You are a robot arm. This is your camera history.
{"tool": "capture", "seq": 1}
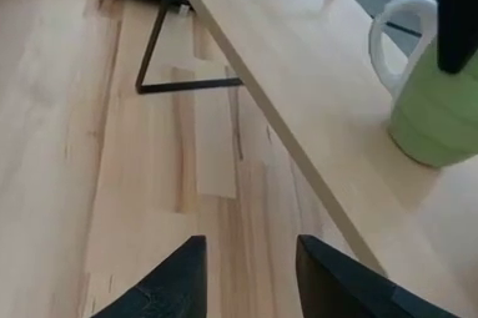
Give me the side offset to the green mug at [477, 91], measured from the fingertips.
Right: 14.0cm.
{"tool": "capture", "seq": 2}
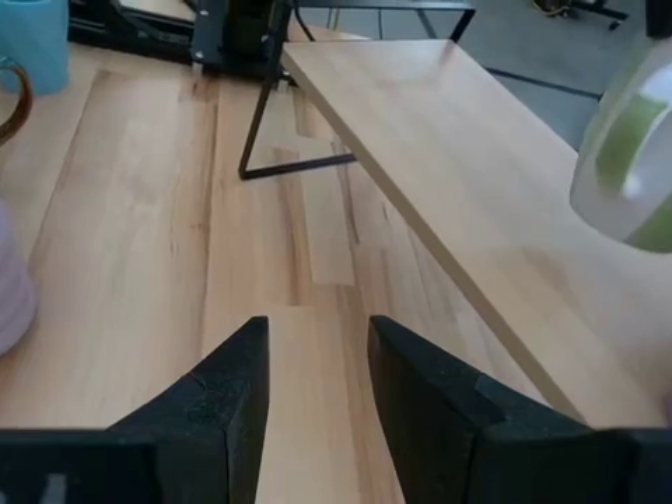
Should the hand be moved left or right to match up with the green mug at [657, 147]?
Right.
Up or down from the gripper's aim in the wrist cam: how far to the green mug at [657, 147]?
Up: 3.0cm.
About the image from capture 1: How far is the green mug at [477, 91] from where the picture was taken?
23.4cm.
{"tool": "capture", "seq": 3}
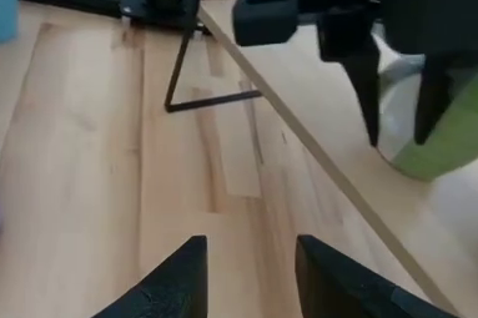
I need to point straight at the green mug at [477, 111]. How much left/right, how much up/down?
Right: 14.7cm / up: 1.0cm.
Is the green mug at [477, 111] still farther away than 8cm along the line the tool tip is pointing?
Yes.
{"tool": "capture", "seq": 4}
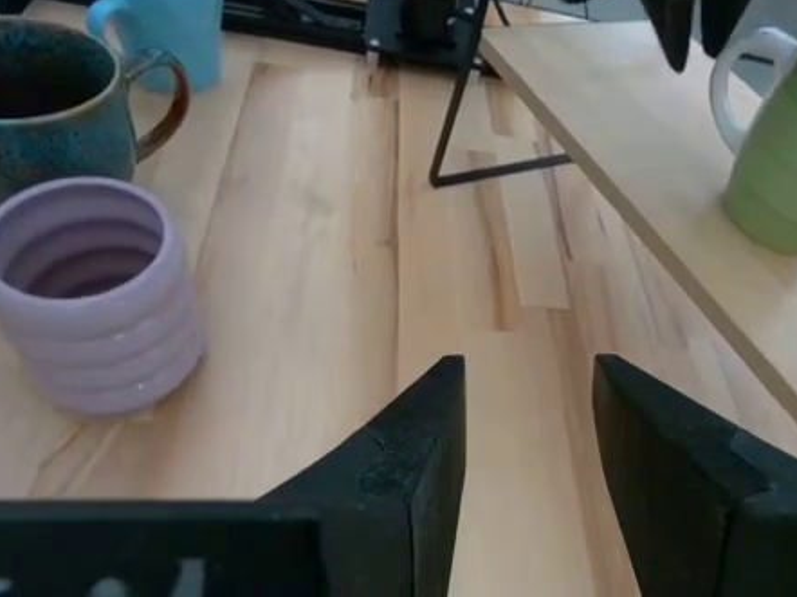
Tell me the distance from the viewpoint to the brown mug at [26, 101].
36.0cm.
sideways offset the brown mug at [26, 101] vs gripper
Left: 29.5cm.
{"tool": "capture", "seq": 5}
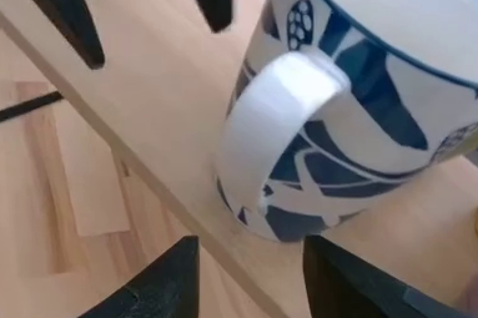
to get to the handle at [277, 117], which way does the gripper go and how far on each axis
Right: 0.6cm / up: 3.3cm / forward: 1.4cm.
